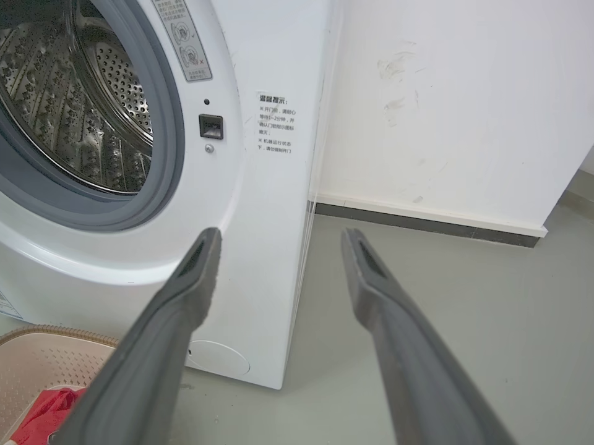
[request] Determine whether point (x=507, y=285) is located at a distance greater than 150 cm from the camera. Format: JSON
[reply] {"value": false}
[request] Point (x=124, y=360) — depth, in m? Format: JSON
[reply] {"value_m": 0.059}
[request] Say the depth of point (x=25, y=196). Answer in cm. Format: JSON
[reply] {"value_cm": 38.3}
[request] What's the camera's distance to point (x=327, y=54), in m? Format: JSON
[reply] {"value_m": 0.220}
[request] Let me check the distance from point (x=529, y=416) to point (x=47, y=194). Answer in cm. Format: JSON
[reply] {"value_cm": 88.6}
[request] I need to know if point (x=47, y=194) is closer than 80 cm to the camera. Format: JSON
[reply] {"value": true}
